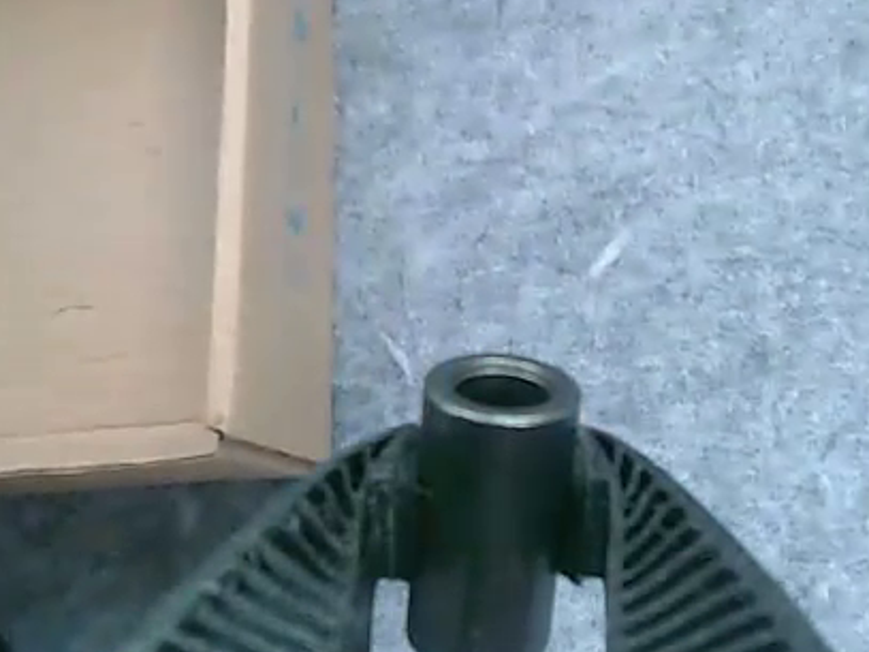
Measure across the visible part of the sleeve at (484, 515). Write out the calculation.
True size ≈ 2.0 cm
Edge pixels: (423, 504), (585, 533)
Apparent size = √((585 - 423)² + (533 - 504)²) = 165 px
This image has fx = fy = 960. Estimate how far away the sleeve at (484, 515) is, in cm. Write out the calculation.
Depth = focal length · true size / apparent size = 960 · 2.0 / 165 = 11.6 cm
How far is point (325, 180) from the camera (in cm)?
21.5
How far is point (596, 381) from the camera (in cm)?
20.8
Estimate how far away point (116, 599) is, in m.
0.20
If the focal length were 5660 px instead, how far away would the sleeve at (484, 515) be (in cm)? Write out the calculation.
Depth = focal length · true size / apparent size = 5660 · 2.0 / 165 = 68.6 cm
